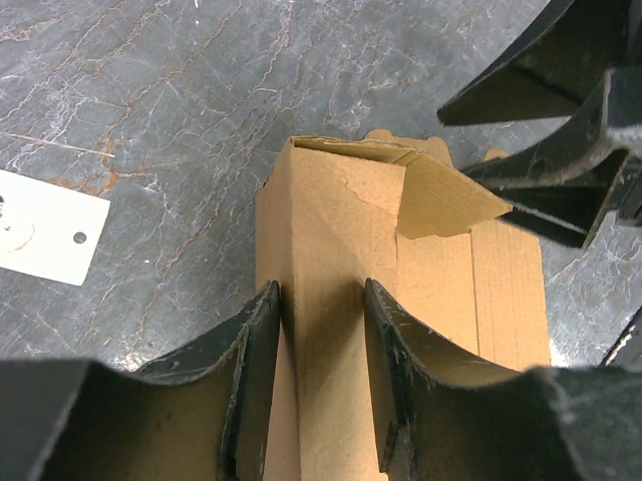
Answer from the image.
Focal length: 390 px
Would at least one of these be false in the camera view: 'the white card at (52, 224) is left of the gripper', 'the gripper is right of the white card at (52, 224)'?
No.
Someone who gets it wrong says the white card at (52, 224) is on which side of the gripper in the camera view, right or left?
Right.
